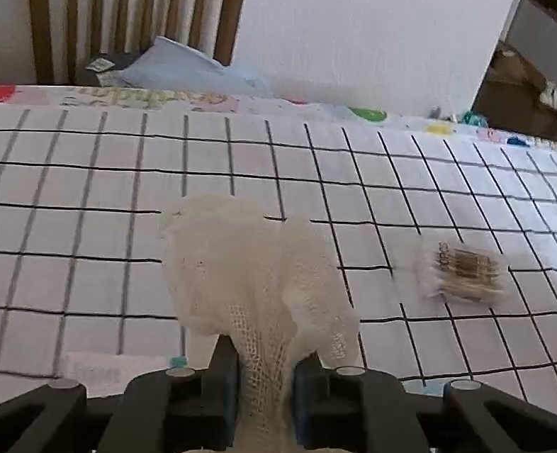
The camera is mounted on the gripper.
(1) Figure out whether the surface at (130, 160) or the surface at (77, 276) is nearer the camera.
Solution: surface at (77, 276)
(2) how far is it the surface at (266, 28) to the surface at (282, 177)
In centimetres, please. Digits only.
Solution: 82.0
(3) how far apart the surface at (504, 171) and the surface at (192, 403)
In centimetres, please. Digits only.
Solution: 50.9
(4) Hey, which is nearer the camera, the surface at (504, 171) or the surface at (192, 403)?
Solution: surface at (192, 403)
(5) Check whether the distance from the camera to the surface at (282, 177) exceeds 20 cm. Return a boolean.
Solution: true
